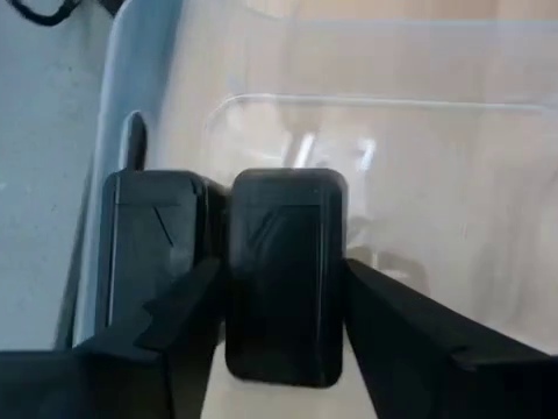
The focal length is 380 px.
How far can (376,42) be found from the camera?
0.622 feet

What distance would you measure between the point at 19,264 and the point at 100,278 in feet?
0.44

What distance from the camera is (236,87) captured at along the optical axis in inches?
7.58

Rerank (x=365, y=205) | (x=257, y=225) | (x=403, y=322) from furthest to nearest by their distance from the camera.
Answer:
(x=365, y=205)
(x=257, y=225)
(x=403, y=322)

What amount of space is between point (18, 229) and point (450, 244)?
0.22 m

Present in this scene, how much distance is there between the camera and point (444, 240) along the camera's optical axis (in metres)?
0.18

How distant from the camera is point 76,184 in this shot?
7.68 inches

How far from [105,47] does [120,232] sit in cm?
14.6

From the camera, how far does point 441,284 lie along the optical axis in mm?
178

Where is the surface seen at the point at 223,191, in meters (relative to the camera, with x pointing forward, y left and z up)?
(0.109, 0.016, 0.005)

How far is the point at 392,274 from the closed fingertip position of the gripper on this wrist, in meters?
0.09

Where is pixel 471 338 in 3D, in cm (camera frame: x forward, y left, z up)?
(6.3, -3.1, -2.1)

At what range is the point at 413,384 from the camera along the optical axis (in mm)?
71

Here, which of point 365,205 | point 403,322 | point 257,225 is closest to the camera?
point 403,322

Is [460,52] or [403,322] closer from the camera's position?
[403,322]

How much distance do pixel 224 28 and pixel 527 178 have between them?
16.3cm

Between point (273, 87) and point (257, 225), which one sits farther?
point (273, 87)

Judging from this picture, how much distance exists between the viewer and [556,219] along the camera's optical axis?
0.18 meters

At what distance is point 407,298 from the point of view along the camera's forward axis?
79 mm

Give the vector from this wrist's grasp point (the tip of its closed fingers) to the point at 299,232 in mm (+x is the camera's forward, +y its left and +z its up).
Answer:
(-17, -4, 15)

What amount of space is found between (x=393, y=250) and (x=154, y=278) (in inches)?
4.72

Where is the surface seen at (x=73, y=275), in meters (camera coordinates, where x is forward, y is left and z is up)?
(0.189, 0.108, -0.035)

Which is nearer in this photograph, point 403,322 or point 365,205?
point 403,322

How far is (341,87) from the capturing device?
0.19m

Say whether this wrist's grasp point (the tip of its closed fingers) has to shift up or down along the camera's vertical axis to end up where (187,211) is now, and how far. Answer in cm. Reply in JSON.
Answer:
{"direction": "up", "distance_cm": 2.0}

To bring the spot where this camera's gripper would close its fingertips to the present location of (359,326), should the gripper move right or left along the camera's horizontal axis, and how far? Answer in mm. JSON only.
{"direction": "right", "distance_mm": 19}

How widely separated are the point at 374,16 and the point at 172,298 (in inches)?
6.90
